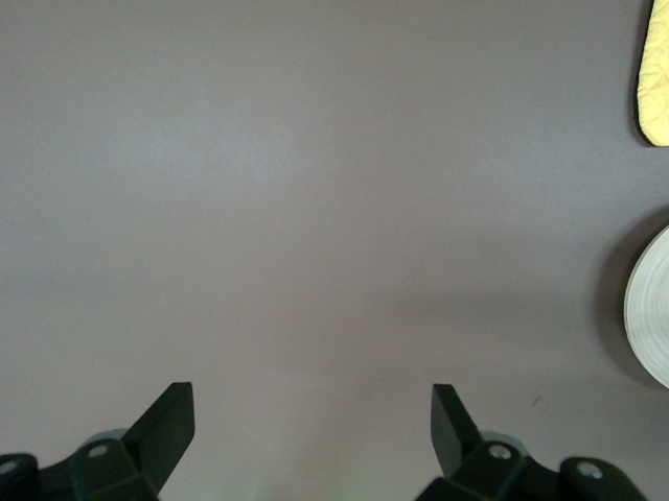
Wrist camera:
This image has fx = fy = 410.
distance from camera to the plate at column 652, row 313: 58.6 centimetres.
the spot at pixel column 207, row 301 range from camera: 63.3 centimetres.
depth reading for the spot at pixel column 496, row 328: 62.3 centimetres.
